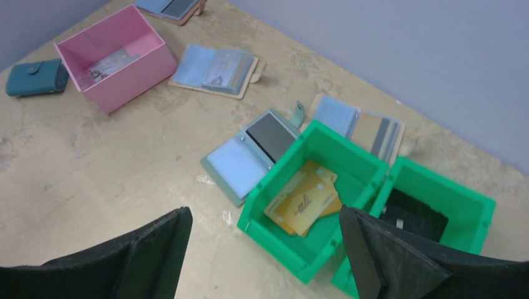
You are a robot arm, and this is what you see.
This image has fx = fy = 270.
Give the depth of the dark teal wallet relative to the camera. (Unit: centimetres)
Answer: 54.3 cm
What is the longest measurement of the card holder @ <217, 71>? (Unit: centimetres)
Answer: 16.3 cm
Please tell me the depth of the pink bin as seen from the camera. (Unit: centimetres)
Answer: 56.5 cm
In this picture, how far from the camera is the card holder @ <217, 71>? (Unit: centimetres)
Answer: 52.1 cm
